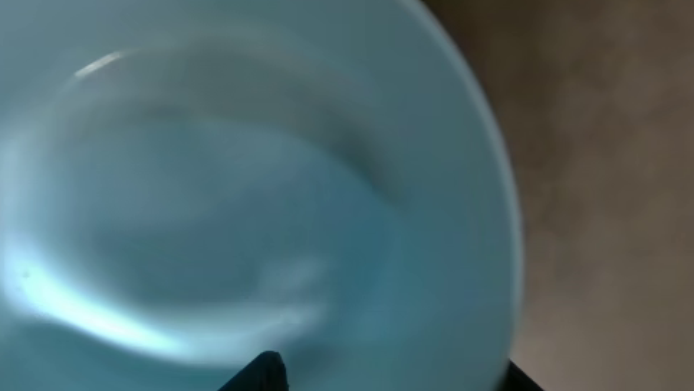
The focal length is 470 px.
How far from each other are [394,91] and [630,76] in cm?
6.0

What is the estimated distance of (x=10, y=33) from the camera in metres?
0.110

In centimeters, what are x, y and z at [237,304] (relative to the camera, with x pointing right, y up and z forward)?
(-2.8, -2.9, 12.3)

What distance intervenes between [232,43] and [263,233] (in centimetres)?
4.6

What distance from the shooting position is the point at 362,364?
0.396 ft

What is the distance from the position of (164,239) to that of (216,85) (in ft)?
0.133

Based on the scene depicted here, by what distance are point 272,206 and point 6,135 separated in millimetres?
65

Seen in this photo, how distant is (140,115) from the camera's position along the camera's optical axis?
11.5 cm

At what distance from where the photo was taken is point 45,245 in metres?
0.120

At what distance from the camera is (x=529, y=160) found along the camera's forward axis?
0.117m

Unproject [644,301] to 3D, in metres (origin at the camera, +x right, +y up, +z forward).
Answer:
(0.084, -0.030, 0.125)

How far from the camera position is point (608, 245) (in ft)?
0.400

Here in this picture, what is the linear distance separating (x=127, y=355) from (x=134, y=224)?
0.036m

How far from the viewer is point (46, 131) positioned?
117 mm

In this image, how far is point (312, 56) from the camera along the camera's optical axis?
111 millimetres

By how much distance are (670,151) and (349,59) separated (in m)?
0.087

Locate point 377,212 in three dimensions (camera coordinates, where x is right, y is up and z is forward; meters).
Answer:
(0.008, -0.004, 0.120)

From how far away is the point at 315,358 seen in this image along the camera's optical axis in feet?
0.405
